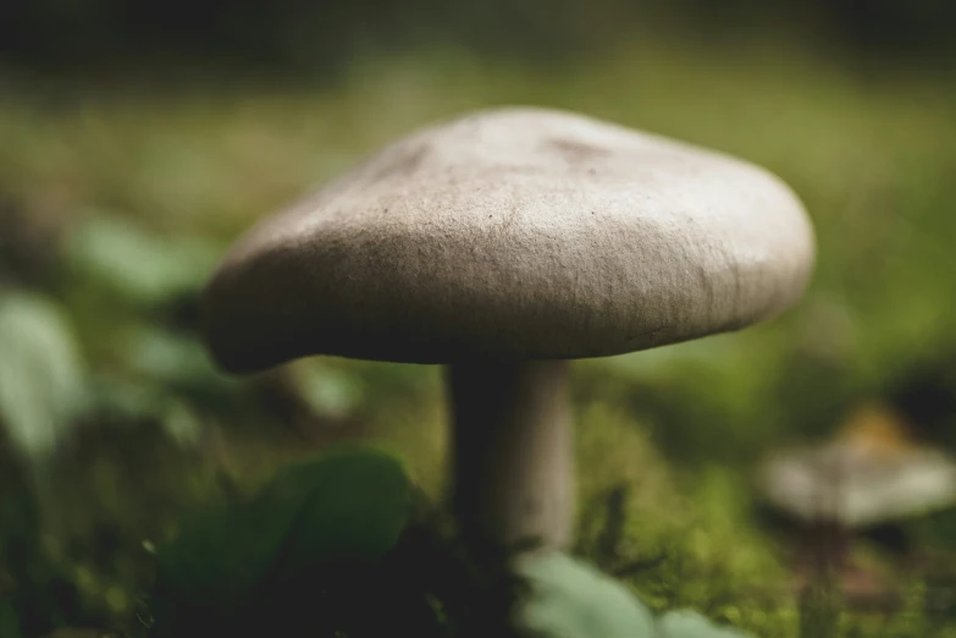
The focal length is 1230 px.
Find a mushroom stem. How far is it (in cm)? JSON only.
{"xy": [512, 451], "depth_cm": 19.0}
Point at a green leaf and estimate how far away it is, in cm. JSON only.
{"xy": [283, 535], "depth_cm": 15.2}
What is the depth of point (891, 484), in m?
0.226
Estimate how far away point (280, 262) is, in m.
0.158
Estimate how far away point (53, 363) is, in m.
0.207
